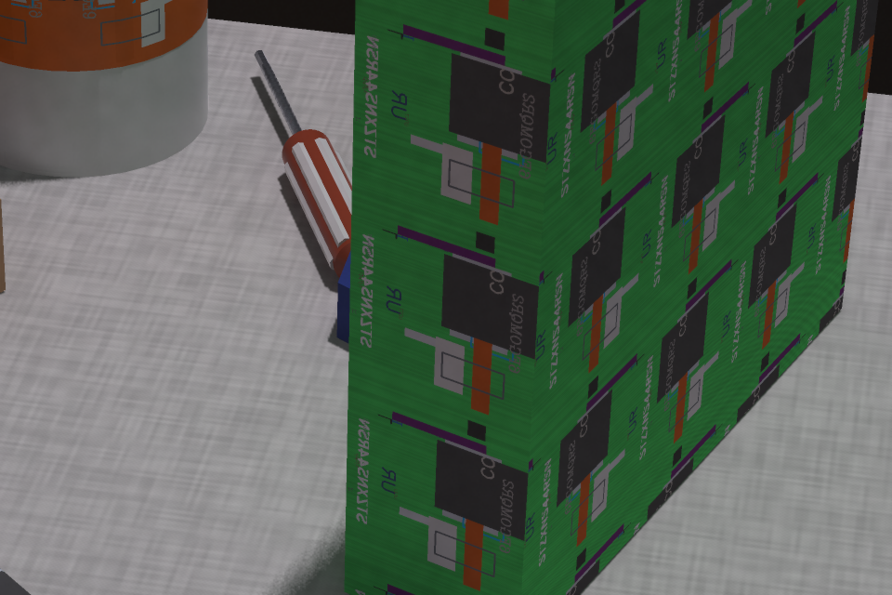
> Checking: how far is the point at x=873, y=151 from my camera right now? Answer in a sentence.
The point at x=873, y=151 is at a depth of 109.7 centimeters.
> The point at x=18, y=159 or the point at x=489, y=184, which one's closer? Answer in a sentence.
Weighing the point at x=489, y=184 against the point at x=18, y=159 for camera distance, the nearer is the point at x=489, y=184.
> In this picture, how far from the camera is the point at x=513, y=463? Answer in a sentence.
From the lens, the point at x=513, y=463 is about 82.9 centimeters away.
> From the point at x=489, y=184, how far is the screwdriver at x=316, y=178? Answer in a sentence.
Taking depth into account, the point at x=489, y=184 and the screwdriver at x=316, y=178 are 25.2 centimeters apart.
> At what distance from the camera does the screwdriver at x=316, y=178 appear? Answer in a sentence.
Seen from the camera, the screwdriver at x=316, y=178 lies at a depth of 103.6 centimeters.
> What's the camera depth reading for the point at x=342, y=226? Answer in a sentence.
The point at x=342, y=226 lies at roughly 101.3 centimeters from the camera.
